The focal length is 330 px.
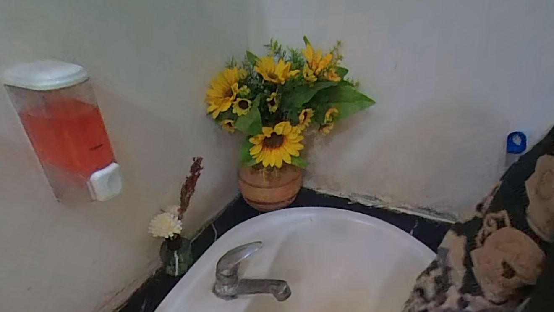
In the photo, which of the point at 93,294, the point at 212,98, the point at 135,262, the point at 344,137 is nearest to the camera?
the point at 93,294

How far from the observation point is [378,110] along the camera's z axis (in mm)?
665

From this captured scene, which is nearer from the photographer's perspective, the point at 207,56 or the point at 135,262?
the point at 135,262

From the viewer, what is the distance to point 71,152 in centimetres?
32.2

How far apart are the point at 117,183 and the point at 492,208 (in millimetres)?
375

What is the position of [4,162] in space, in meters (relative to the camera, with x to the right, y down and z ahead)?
(-0.278, 0.007, 0.332)

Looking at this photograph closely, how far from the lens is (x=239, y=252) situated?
1.620ft

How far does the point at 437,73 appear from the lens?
0.628 metres

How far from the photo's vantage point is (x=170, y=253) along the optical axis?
1.800 ft

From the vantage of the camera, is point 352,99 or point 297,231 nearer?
point 352,99

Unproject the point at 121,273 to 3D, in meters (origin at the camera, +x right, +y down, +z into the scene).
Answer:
(-0.233, 0.176, 0.491)

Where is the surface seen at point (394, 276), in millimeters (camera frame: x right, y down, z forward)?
(218, 224, 606)

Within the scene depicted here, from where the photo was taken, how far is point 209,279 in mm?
535

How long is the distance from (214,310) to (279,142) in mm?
280

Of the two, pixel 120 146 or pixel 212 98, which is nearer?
pixel 120 146

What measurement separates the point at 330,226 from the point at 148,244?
1.105 ft

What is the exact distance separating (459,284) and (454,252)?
0.034 m

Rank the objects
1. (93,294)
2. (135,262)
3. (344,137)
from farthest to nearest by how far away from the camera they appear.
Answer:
(344,137) > (135,262) > (93,294)

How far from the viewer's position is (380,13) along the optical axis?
0.457 metres

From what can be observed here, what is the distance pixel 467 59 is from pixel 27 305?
77.7cm

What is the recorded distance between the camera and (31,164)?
0.344 metres

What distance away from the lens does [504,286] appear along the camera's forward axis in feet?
1.013

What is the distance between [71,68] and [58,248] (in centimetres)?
23.0
